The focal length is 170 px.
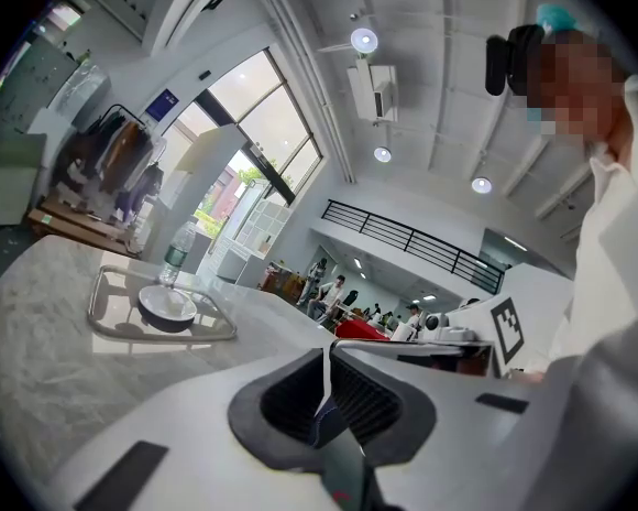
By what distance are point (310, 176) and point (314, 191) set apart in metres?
0.457

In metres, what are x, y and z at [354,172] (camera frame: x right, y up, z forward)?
(1.357, 3.225, 5.979)

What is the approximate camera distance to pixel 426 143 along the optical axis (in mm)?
3926

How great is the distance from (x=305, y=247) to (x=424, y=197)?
4.371 metres

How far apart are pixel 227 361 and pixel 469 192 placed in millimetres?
6949

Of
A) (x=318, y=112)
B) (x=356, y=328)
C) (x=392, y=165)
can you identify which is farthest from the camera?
(x=392, y=165)

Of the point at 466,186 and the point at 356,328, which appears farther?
the point at 466,186

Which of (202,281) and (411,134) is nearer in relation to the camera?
(202,281)

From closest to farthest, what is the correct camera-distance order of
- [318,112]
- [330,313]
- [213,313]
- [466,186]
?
[213,313], [330,313], [318,112], [466,186]

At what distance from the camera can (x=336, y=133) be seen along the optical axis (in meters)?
4.183

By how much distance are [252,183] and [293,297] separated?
139.87 inches

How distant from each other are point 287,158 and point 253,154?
1.163 metres

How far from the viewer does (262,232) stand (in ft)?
11.017

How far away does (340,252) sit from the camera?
22.537 feet

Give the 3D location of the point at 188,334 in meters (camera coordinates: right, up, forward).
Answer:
(-0.295, -0.173, 0.295)

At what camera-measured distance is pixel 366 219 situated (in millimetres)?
5144

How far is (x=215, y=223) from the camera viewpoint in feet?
12.234

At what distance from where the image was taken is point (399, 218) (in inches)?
191.21

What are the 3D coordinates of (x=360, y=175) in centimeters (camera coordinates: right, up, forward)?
(153.7, 303.6, 586.0)

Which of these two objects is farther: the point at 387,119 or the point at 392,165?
the point at 392,165

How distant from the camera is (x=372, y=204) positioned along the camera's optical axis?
5.326 meters

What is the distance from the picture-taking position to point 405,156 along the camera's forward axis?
479.6 centimetres

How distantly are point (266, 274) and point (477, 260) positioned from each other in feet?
18.971
